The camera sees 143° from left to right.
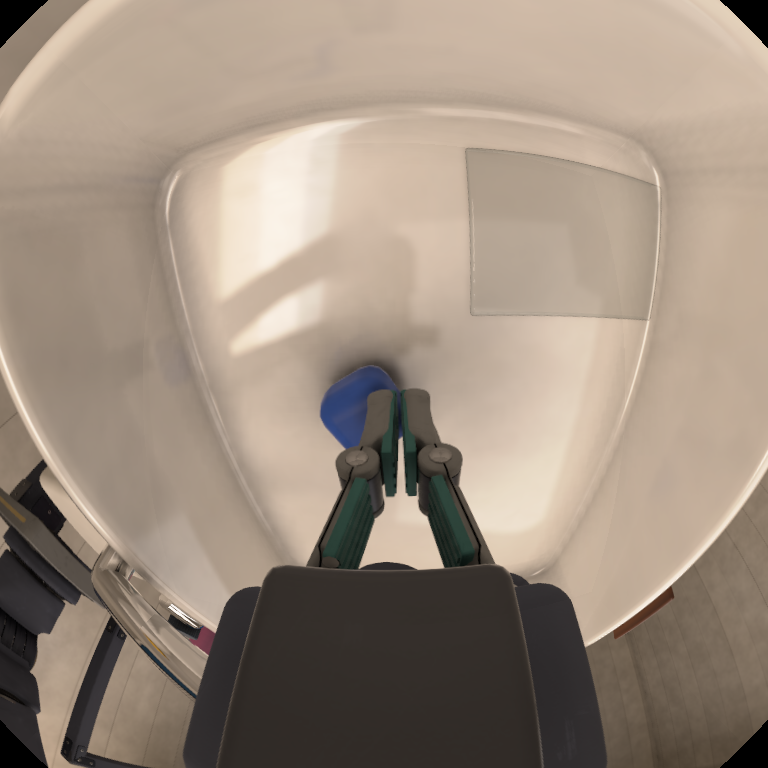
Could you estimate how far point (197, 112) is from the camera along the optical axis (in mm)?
75

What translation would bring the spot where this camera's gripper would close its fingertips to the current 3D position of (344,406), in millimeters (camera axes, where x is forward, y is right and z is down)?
(15, -26, -9)

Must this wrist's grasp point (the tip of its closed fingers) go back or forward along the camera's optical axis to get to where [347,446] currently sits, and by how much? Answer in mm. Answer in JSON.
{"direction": "forward", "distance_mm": 26}

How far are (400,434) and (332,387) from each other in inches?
1.74

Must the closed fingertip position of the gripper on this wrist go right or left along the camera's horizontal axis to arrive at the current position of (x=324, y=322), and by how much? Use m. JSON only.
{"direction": "left", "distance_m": 0.039}

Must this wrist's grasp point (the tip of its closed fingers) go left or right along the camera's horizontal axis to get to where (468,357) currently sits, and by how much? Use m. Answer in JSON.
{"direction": "right", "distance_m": 0.041}

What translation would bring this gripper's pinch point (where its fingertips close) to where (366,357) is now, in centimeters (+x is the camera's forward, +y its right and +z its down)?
(3.7, -1.7, -3.4)

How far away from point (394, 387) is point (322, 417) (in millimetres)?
41

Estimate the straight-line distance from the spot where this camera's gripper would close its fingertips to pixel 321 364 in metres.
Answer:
0.07

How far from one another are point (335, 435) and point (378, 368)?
42mm

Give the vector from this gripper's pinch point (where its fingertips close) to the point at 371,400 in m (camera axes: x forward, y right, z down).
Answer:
(-0.001, -0.012, -0.012)

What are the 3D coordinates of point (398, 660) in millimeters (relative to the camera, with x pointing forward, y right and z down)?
(22, 1, 27)

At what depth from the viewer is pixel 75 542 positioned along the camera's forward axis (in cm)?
56.2

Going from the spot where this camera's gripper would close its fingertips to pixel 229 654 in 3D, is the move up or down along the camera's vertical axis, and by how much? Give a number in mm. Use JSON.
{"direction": "down", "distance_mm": 28}

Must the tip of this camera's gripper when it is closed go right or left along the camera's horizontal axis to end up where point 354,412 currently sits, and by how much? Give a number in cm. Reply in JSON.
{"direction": "left", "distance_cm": 2.1}

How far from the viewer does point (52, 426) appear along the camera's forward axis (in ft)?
0.25

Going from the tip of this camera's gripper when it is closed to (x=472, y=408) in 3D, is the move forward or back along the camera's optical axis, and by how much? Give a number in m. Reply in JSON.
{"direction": "forward", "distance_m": 0.050}

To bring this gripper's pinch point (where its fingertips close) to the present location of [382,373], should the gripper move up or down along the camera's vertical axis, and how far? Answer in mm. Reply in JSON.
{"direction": "up", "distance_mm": 25}

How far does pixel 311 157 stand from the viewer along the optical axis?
0.12m

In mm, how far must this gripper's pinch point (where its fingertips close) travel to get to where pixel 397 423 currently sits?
2
